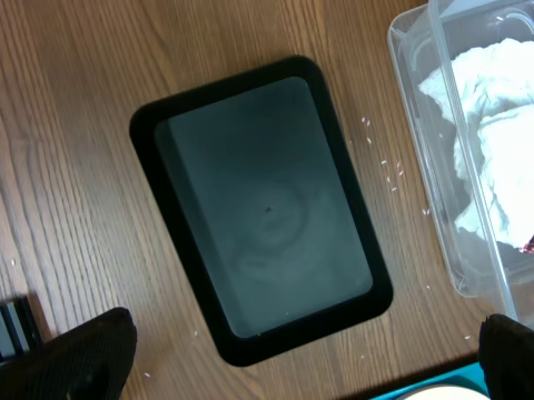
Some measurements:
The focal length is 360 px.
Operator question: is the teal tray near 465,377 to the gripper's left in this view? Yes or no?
No
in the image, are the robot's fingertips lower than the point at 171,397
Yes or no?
No.
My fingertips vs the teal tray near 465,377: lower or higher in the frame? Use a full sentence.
In the frame, the fingertips appear higher than the teal tray near 465,377.
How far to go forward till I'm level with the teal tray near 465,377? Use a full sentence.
The forward offset of the teal tray near 465,377 from the gripper's fingertips along the gripper's pointing direction is 0.222 m.
